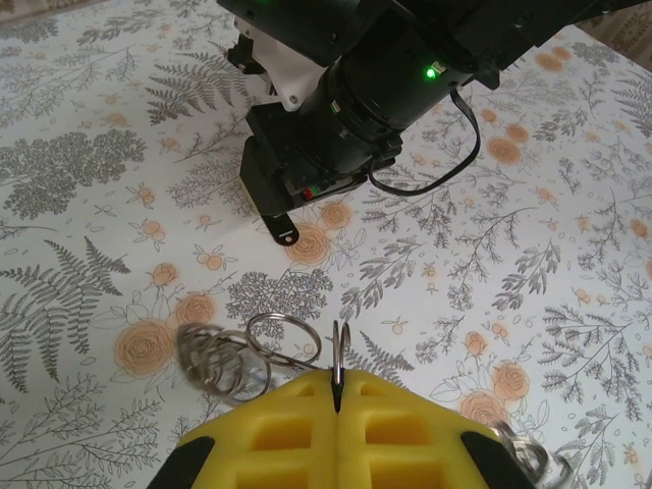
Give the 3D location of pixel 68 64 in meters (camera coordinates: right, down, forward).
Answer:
(-0.267, -0.185, 0.403)

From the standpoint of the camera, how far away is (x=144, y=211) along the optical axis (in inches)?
13.11

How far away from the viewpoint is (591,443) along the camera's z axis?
297mm

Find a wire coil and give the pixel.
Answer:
(212, 359)

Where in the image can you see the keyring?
(338, 351)

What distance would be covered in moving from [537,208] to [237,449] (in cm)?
42.3

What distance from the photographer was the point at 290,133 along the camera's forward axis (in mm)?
256

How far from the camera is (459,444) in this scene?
61mm

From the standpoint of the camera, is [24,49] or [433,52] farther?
[24,49]

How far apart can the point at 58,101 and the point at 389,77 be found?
346 millimetres

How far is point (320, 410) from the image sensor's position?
0.238 feet

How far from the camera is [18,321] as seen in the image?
0.27m

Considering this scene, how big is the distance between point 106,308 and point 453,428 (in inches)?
11.40

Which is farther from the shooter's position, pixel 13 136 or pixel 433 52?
pixel 13 136

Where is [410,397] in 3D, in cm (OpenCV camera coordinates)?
(1.6, 3.0, 7.7)

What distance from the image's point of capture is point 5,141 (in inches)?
13.59

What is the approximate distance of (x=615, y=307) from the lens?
1.192 ft

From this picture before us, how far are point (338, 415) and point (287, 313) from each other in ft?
0.80

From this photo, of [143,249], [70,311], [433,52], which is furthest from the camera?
[143,249]
